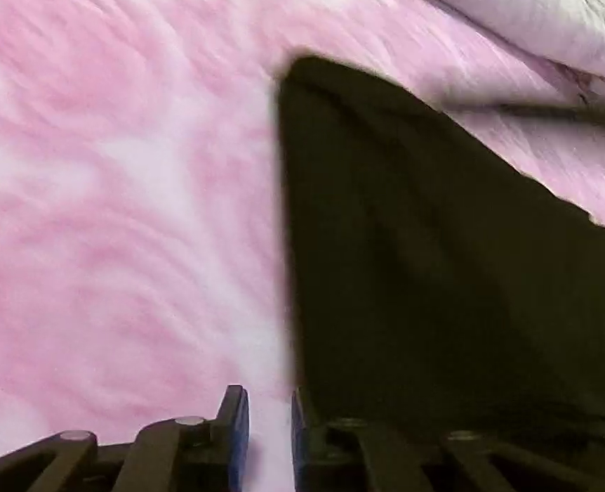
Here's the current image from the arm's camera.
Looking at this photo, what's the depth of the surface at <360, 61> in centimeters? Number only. 36.3
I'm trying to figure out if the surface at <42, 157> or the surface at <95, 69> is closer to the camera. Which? surface at <42, 157>
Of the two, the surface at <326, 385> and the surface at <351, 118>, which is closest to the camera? surface at <326, 385>
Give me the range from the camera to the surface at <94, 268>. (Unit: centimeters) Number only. 18.5
